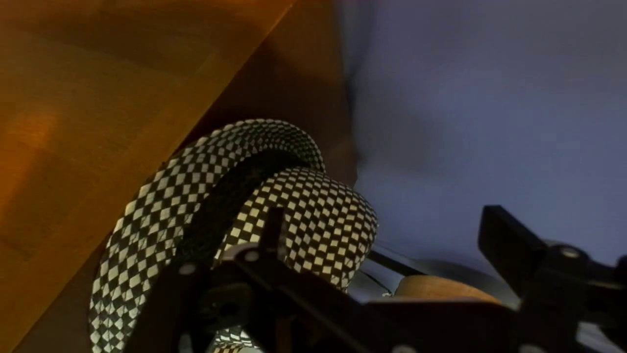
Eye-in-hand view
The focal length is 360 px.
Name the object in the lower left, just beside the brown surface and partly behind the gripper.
It is a brimmed hat with a dark band.
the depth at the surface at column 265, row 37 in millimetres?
Approximately 268 millimeters
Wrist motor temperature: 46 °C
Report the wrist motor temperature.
46 °C
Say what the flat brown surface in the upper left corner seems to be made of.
It seems to be made of wood.
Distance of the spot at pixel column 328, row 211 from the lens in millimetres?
Approximately 269 millimeters
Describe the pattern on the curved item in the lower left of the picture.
It has a black and white checkered pattern.
